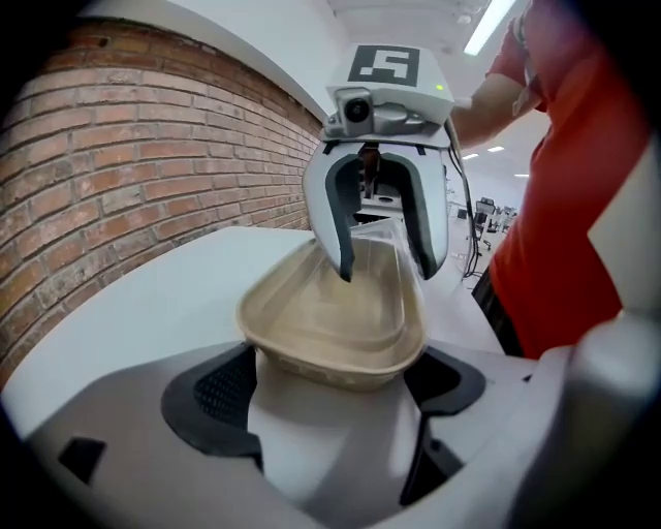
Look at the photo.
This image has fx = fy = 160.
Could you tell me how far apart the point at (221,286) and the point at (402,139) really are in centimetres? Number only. 25.9
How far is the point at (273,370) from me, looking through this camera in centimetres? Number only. 10.2
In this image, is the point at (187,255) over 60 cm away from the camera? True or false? false
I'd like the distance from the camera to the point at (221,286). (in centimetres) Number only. 18.8
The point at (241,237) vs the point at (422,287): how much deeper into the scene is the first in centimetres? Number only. 17.8
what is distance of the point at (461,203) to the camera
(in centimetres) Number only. 250.1
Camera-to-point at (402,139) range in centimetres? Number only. 9.7
